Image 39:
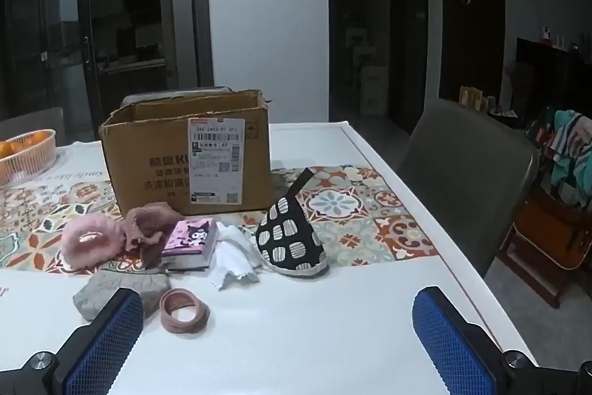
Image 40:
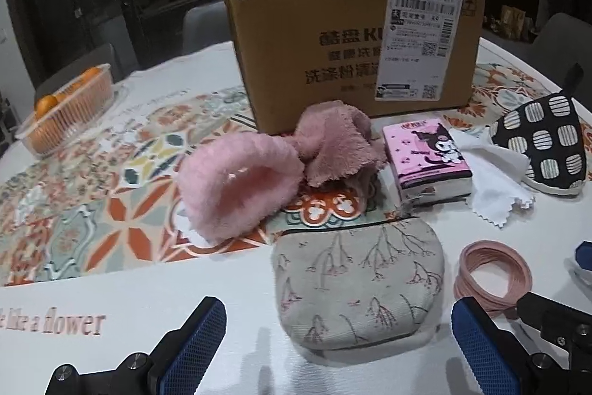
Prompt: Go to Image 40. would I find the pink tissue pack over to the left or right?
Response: right

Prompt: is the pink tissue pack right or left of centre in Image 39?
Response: left

